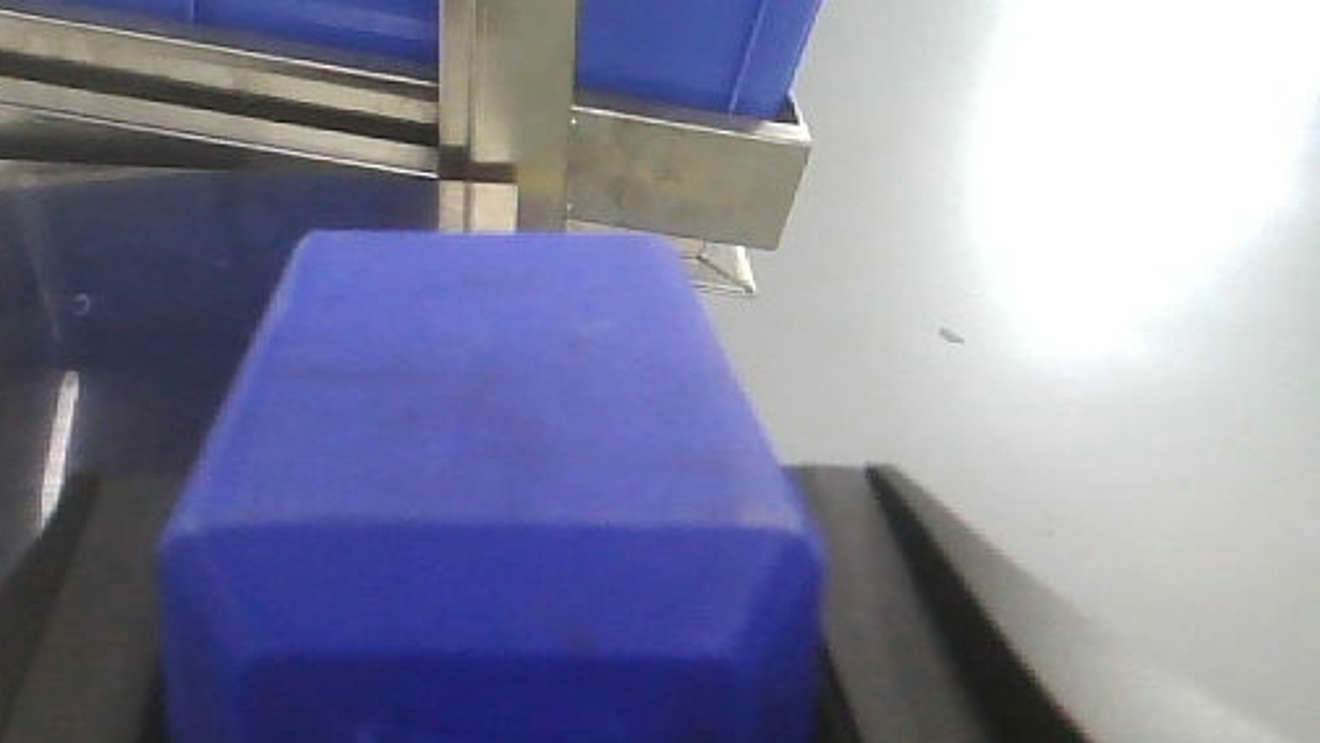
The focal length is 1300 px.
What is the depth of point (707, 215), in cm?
67.4
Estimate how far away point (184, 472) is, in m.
0.442
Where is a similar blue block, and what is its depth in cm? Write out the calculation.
Pixel: (492, 550)
Edge pixels: (163, 554), (819, 554)
Size in pixels = 819 - 163 = 656 px
True size ≈ 3.9 cm
Distance from the camera = focal length · true size / size in pixels = 1300 · 3.9 / 656 = 7.7 cm
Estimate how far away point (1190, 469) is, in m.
1.503
